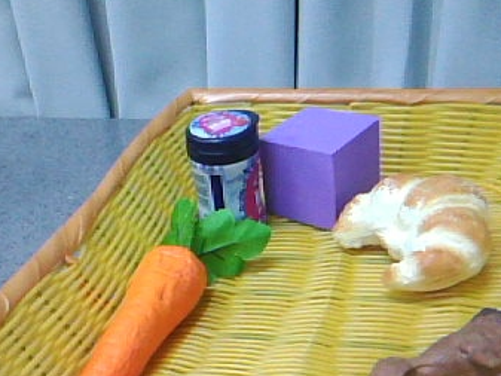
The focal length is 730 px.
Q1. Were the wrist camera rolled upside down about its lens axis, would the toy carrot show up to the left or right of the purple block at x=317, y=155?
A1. right

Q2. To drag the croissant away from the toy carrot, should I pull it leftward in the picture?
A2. no

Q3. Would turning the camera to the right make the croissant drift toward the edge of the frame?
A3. no

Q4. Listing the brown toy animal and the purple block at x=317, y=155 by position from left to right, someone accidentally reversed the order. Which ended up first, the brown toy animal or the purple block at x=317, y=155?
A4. the brown toy animal

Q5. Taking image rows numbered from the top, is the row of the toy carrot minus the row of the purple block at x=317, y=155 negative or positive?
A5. positive

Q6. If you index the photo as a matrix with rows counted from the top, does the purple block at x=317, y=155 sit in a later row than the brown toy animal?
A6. no

